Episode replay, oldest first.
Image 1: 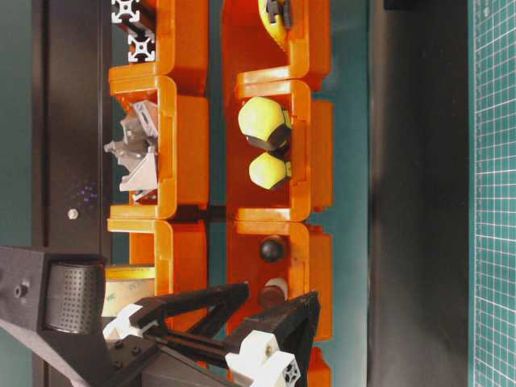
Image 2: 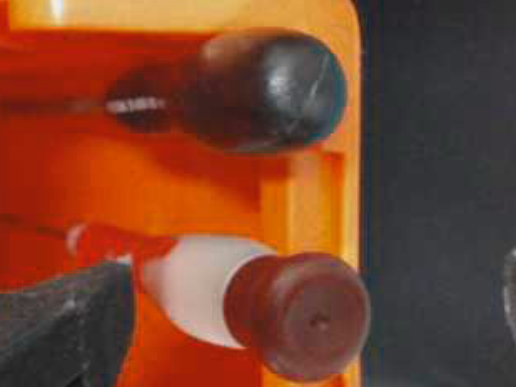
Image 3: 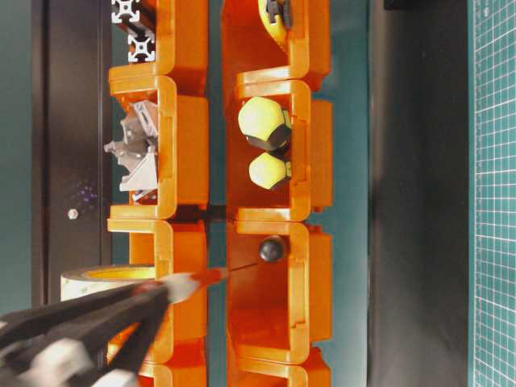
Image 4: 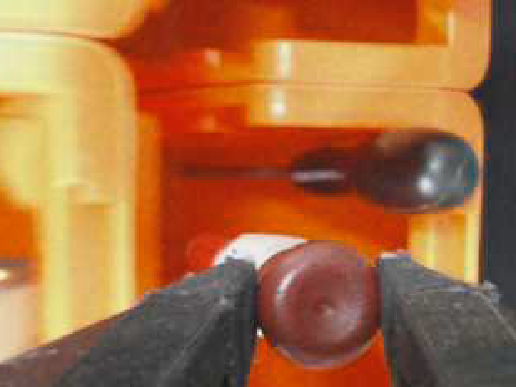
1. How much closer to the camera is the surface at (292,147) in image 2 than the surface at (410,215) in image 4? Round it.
4 in
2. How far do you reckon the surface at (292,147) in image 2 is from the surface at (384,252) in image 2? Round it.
Approx. 9 in
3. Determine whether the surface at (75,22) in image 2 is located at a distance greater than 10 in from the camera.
No
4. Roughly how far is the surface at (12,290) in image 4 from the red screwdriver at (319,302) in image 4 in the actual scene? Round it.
Approx. 3 in
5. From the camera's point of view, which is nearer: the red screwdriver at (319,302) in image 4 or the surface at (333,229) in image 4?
The red screwdriver at (319,302) in image 4
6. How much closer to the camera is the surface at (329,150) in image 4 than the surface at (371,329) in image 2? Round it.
4 in
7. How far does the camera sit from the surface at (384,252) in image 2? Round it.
Approx. 15 in
